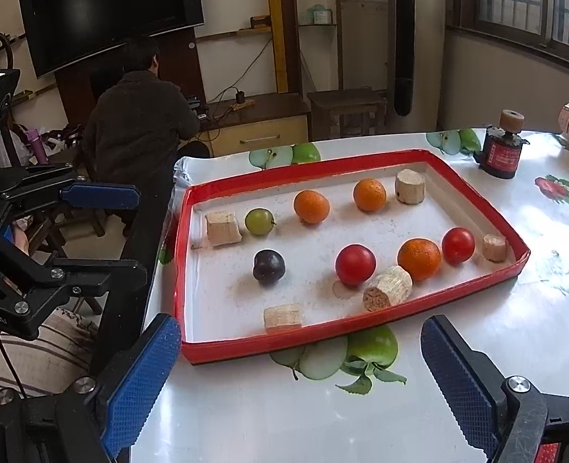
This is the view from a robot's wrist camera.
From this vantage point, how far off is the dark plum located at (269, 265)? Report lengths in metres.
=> About 0.259 m
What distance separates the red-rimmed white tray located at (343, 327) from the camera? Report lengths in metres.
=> About 0.210 m
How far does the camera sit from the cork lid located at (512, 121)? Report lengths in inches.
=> About 12.7 in
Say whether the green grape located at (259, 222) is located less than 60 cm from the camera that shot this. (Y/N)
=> Y
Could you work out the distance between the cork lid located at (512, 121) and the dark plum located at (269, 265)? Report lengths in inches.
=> About 13.9 in
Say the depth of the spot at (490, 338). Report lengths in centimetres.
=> About 20.3 cm
